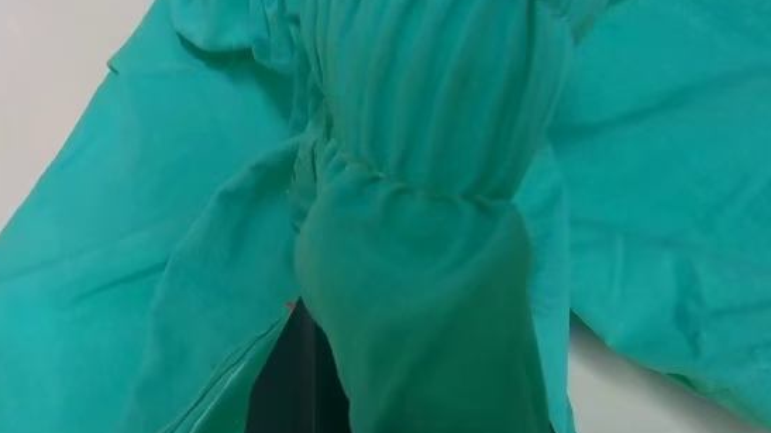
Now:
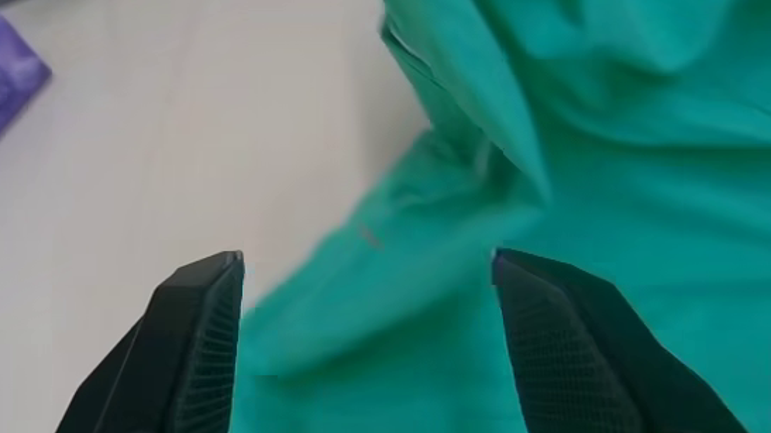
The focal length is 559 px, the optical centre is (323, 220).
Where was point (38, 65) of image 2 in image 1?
out of view
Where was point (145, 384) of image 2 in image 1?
on the gripper
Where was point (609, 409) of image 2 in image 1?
on the gripper
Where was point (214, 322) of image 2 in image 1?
on the gripper
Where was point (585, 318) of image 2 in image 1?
on the gripper
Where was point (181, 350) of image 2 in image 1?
on the gripper
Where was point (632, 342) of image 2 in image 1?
on the gripper
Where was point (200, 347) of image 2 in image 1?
on the gripper
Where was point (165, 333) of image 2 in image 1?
on the gripper
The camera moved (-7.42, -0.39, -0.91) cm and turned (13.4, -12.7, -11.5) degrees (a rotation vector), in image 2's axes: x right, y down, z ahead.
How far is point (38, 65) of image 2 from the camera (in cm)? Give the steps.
Match in image 1: out of view, so can't triangulate
Depth: about 41.7 cm
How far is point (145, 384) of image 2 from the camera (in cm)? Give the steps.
Match in image 1: it moves with the camera, so can't triangulate
Depth: about 6.4 cm
